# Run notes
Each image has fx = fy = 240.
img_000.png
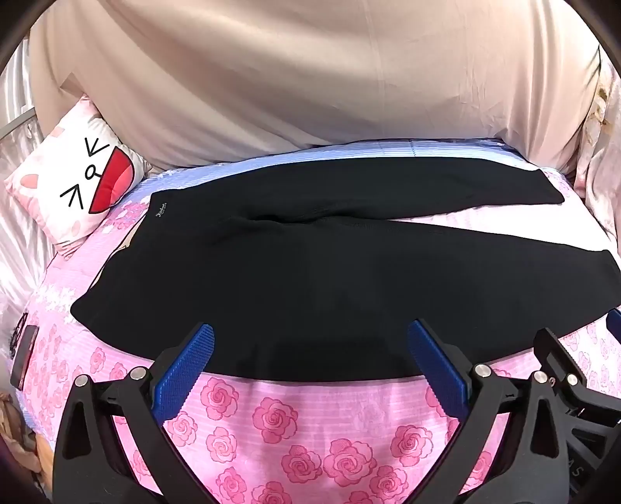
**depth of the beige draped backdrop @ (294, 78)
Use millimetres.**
313 mm

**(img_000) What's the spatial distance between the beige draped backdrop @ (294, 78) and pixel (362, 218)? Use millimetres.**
258 mm

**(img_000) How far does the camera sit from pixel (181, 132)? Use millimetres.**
433 mm

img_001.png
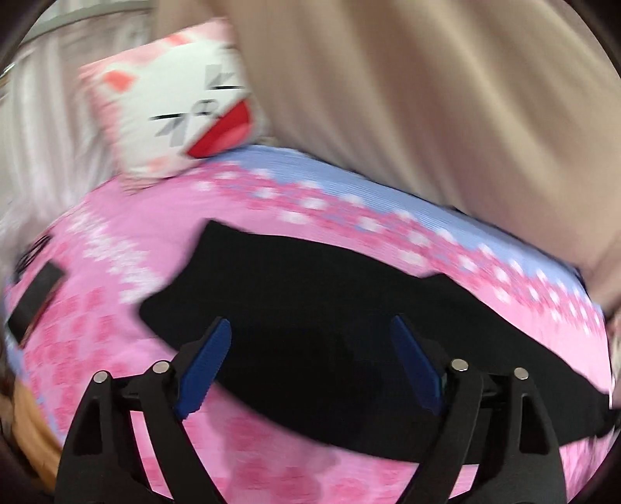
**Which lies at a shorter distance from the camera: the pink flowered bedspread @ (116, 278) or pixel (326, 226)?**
The pink flowered bedspread @ (116, 278)

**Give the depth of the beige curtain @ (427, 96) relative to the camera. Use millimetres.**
277 mm

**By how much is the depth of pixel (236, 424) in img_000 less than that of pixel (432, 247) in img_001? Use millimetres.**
212 mm

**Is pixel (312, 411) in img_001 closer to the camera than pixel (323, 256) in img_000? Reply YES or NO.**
YES

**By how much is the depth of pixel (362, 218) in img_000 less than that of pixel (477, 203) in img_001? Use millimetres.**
92 mm

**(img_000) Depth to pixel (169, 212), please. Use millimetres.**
377 mm

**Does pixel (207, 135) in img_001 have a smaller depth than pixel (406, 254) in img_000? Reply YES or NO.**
NO

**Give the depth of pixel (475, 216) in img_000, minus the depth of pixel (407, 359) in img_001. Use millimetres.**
195 mm

